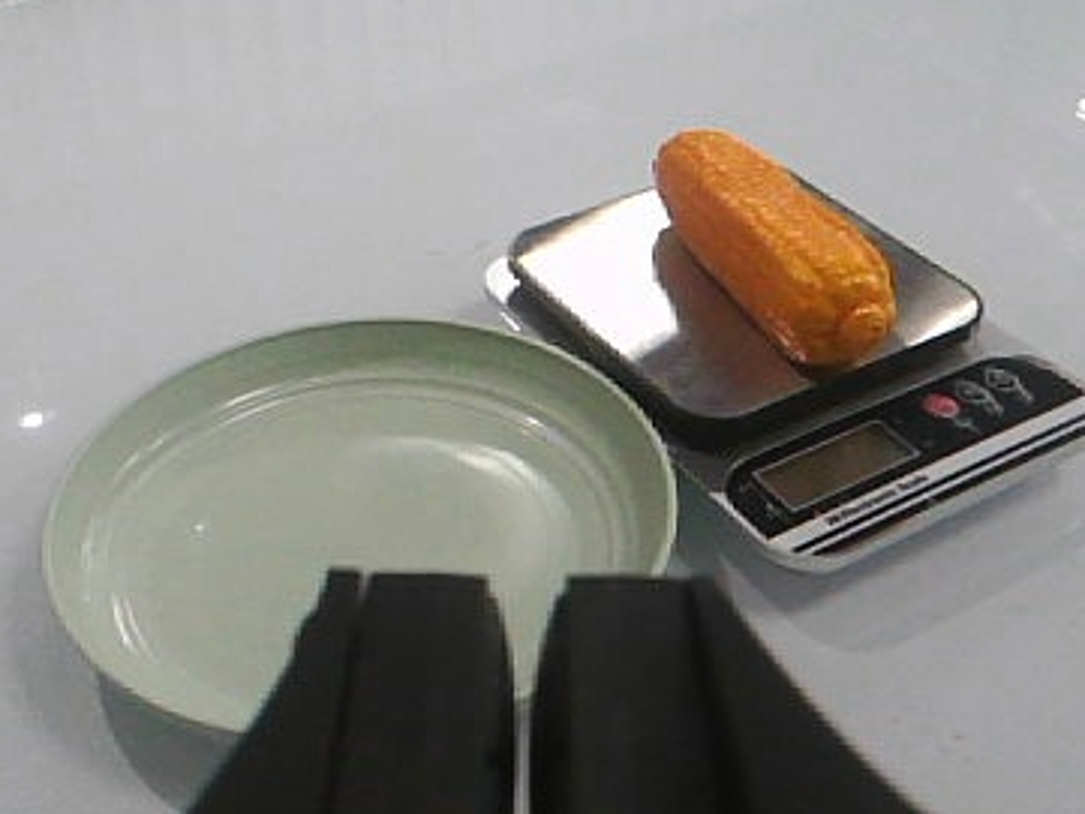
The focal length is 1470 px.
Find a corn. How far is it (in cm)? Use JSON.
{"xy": [785, 256], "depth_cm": 49.9}
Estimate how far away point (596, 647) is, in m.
0.103
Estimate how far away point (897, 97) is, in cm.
75.9
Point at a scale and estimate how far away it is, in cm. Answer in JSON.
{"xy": [828, 461], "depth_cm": 48.7}
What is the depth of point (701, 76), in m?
0.786
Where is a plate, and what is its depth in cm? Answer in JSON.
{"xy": [374, 443], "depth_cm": 52.3}
